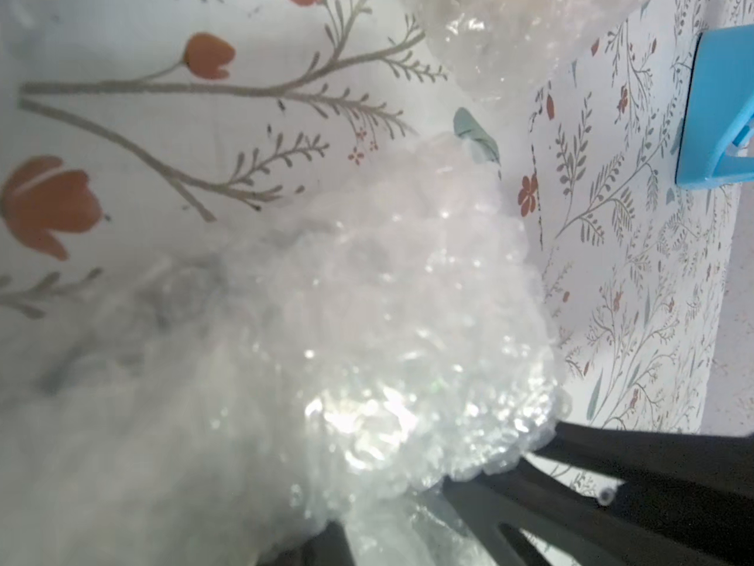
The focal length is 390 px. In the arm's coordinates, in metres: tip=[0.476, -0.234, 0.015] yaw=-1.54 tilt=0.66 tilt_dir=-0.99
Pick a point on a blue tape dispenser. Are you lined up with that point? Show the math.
Blue tape dispenser: at (727, 112)
Going straight down, the gripper lands at: (303, 478)
Error right in the picture ≈ 0.368 m
Error up in the picture ≈ 0.133 m
Picture right, in the arm's axes = (cos(yaw), sin(yaw)) = (cos(-1.54), sin(-1.54)) = (0.031, -1.000)
Picture up, in the arm's axes = (-sin(yaw), cos(yaw)) = (1.000, 0.031)
Move = error right × picture right + error up × picture up = 0.368 × (0.031, -1.000) + 0.133 × (1.000, 0.031) = (0.144, -0.364) m
Goal = tip + move = (0.476, -0.234) + (0.144, -0.364) = (0.620, -0.598) m
Distance to move = √(0.144² + (-0.364)²) = 0.391 m
Lined up (within 0.02 m)? 0.391 ≥ 0.02, so no
